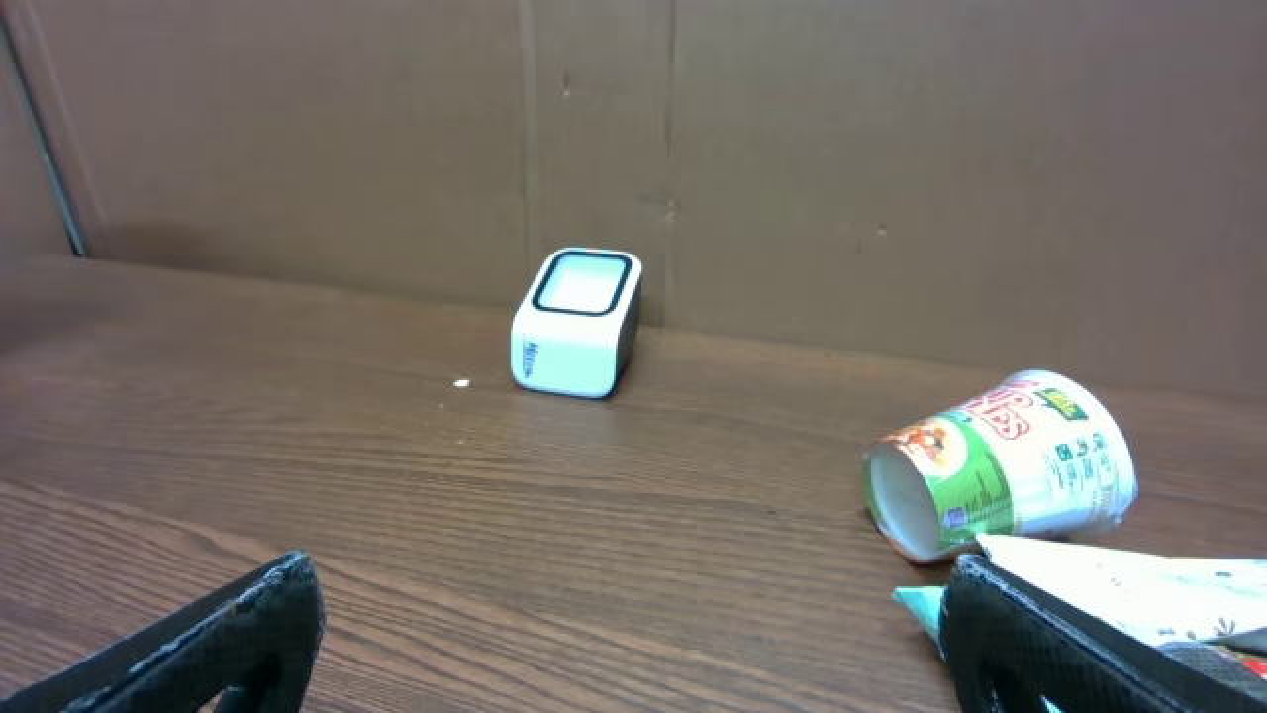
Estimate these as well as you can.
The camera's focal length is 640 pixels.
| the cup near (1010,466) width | 0.075 m. |
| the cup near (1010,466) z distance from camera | 0.329 m. |
